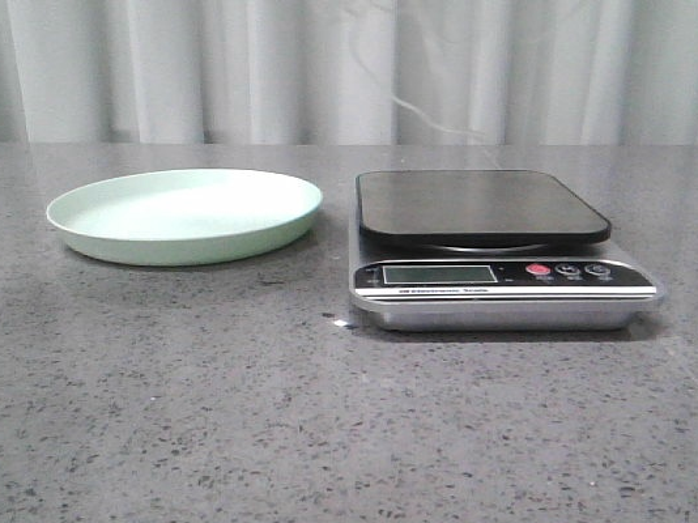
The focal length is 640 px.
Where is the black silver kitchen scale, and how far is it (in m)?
(463, 266), 0.326 m
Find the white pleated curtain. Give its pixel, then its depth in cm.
(364, 72), 73.6 cm
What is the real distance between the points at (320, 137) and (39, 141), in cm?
33.9
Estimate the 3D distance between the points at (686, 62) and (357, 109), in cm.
40.9
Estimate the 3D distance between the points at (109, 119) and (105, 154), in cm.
5.1
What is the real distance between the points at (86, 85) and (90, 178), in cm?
10.9
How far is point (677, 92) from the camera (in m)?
0.800
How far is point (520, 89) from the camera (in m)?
0.792
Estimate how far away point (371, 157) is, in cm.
76.8
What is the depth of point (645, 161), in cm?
83.2
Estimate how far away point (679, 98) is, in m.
0.802
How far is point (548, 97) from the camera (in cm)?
80.5
